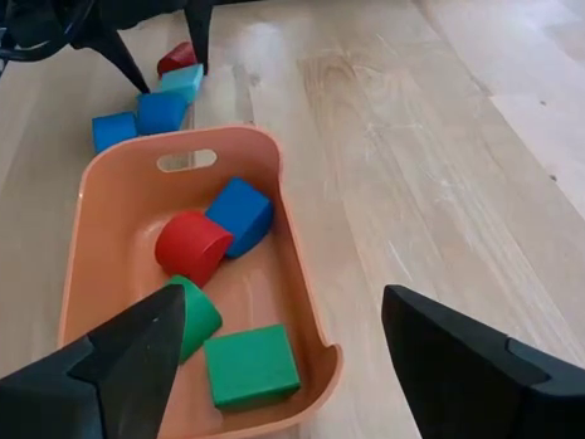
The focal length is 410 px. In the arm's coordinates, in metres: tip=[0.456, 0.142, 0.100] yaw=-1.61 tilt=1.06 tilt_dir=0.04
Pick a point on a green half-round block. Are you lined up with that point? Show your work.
Green half-round block: at (201, 316)
Going straight down, the gripper lands at: (297, 394)
Error right in the picture ≈ -0.044 m
Error up in the picture ≈ 0.038 m
Picture right, in the arm's axes = (cos(yaw), sin(yaw)) = (cos(-1.61), sin(-1.61)) = (-0.039, -0.999)
Picture up, in the arm's axes = (-sin(yaw), cos(yaw)) = (0.999, -0.039)
Move = error right × picture right + error up × picture up = -0.044 × (-0.039, -0.999) + 0.038 × (0.999, -0.039) = (0.040, 0.042) m
Target = tip + move = (0.456, 0.142) + (0.040, 0.042) = (0.496, 0.184) m
Length of the move = √(0.040² + 0.042²) = 0.058 m
Lined up (within 0.02 m)? 0.058 ≥ 0.02, so no
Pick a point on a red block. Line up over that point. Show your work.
Red block: at (194, 240)
Going straight down, the gripper lands at: (297, 394)
Error right in the picture ≈ -0.047 m
Error up in the picture ≈ 0.074 m
Picture right, in the arm's axes = (cos(yaw), sin(yaw)) = (cos(-1.61), sin(-1.61)) = (-0.039, -0.999)
Picture up, in the arm's axes = (-sin(yaw), cos(yaw)) = (0.999, -0.039)
Move = error right × picture right + error up × picture up = -0.047 × (-0.039, -0.999) + 0.074 × (0.999, -0.039) = (0.076, 0.044) m
Target = tip + move = (0.456, 0.142) + (0.076, 0.044) = (0.532, 0.186) m
Length of the move = √(0.076² + 0.044²) = 0.088 m
Lined up already (within 0.02 m)? 0.088 ≥ 0.02, so no
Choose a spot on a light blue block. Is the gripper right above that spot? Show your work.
Light blue block: at (180, 82)
Going straight down, the gripper lands at: (297, 394)
Error right in the picture ≈ -0.076 m
Error up in the picture ≈ 0.242 m
Picture right, in the arm's axes = (cos(yaw), sin(yaw)) = (cos(-1.61), sin(-1.61)) = (-0.039, -0.999)
Picture up, in the arm's axes = (-sin(yaw), cos(yaw)) = (0.999, -0.039)
Move = error right × picture right + error up × picture up = -0.076 × (-0.039, -0.999) + 0.242 × (0.999, -0.039) = (0.245, 0.066) m
Target = tip + move = (0.456, 0.142) + (0.245, 0.066) = (0.701, 0.208) m
Length of the move = √(0.245² + 0.066²) = 0.254 m
Lined up (within 0.02 m)? 0.254 ≥ 0.02, so no
